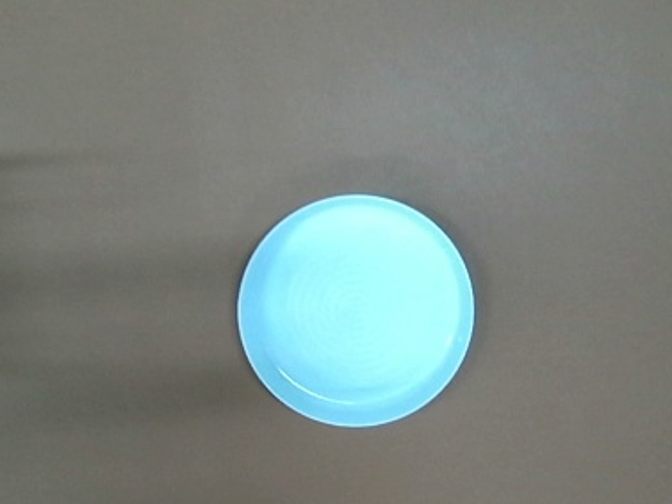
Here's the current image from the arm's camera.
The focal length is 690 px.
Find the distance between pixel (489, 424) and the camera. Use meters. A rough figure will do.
0.56 m
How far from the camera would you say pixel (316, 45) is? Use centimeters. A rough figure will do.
54 cm
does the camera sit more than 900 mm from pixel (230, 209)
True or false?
false
